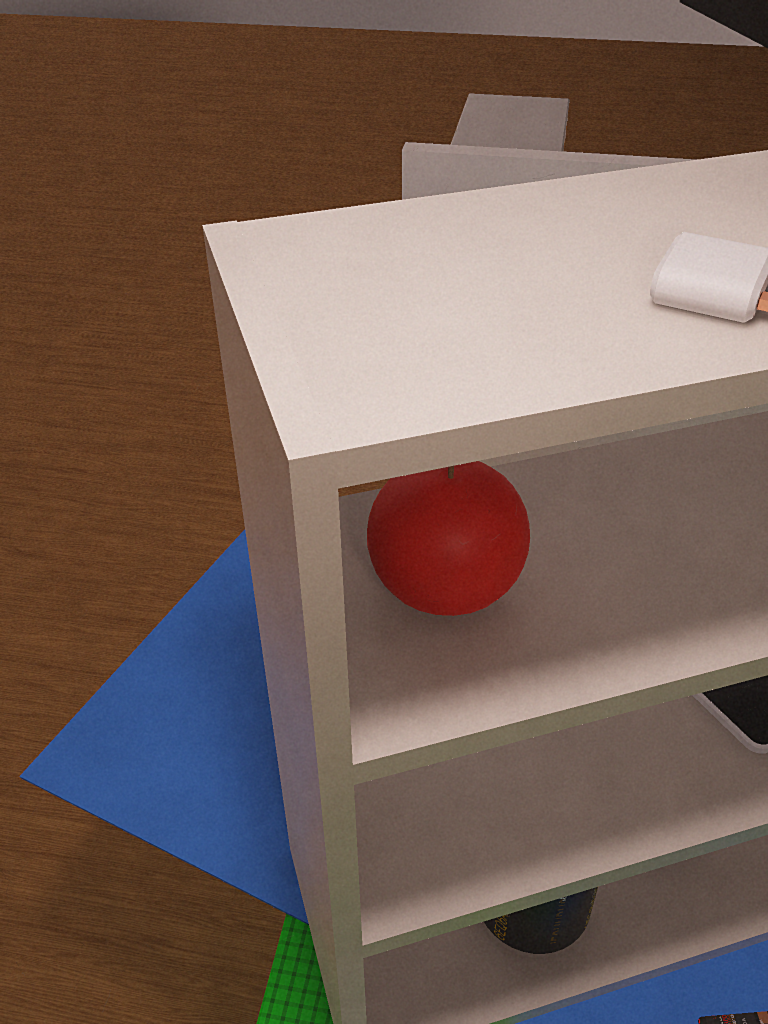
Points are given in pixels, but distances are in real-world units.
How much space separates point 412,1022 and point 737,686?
11.93 inches

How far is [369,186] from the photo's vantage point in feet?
10.574

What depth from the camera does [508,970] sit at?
0.657m

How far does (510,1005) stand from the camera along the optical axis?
0.640 meters

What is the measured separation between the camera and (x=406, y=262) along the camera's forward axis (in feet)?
1.258

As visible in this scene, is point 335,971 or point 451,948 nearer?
point 335,971

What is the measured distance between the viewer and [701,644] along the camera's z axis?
446 millimetres

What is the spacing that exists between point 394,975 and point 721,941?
8.93 inches

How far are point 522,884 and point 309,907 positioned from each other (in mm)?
180

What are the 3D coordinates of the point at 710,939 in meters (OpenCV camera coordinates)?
(0.226, 0.295, 0.671)

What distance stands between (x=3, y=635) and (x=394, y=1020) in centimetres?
131.7

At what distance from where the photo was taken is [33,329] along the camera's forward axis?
255.2 cm

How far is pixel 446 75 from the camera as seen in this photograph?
160.36 inches

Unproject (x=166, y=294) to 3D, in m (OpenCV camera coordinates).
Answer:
(-0.601, -0.601, 2.686)

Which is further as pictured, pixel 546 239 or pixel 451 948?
pixel 451 948

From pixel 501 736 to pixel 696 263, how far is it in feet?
0.682

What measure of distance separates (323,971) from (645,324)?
1.600ft

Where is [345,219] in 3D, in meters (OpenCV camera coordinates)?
(-0.016, -0.124, 0.413)

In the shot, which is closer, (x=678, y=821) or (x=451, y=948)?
(x=678, y=821)

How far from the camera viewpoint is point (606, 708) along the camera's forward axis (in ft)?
1.407

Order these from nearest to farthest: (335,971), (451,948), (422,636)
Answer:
(422,636), (335,971), (451,948)

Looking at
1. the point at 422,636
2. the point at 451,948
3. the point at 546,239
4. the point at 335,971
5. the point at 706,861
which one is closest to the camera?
the point at 546,239

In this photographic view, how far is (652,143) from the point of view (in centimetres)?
348.3
